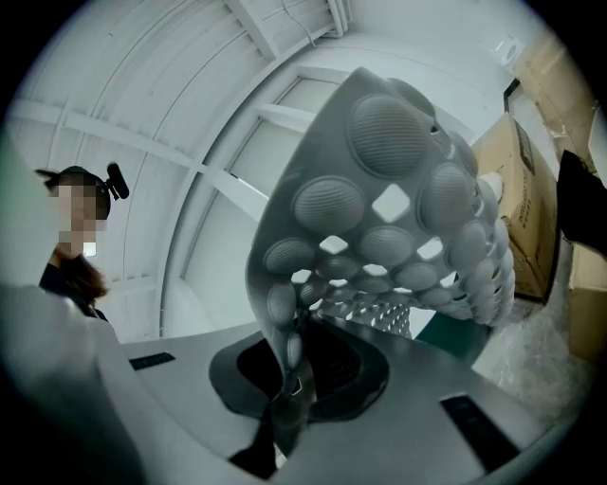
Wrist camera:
camera depth of the surface at (x=264, y=116)	1.4 metres
which farther the surface at (x=210, y=272) vs the surface at (x=272, y=179)	the surface at (x=210, y=272)
the surface at (x=194, y=212) distance from viewpoint	1.5 metres
the surface at (x=210, y=272) / the surface at (x=276, y=121) distance	2.0 metres
distance from camera to the surface at (x=276, y=121)	1.3 metres
dist the surface at (x=298, y=138) to the surface at (x=264, y=116)	0.6 metres
3D distance between the surface at (x=266, y=173) and the surface at (x=272, y=179)	0.1 metres
